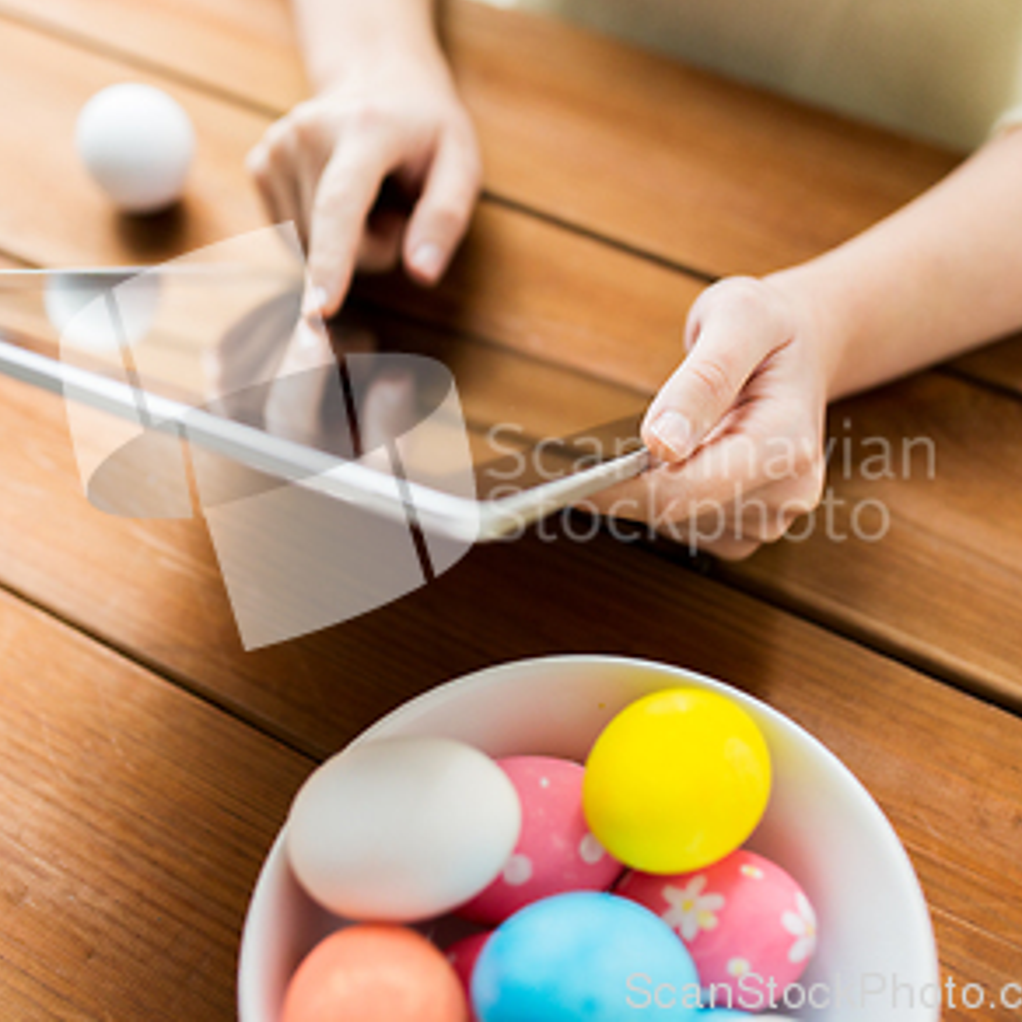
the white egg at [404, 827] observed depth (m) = 0.332
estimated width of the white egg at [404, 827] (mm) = 40
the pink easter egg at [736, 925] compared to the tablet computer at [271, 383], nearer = pink easter egg
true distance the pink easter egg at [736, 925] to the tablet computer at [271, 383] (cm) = 18.7
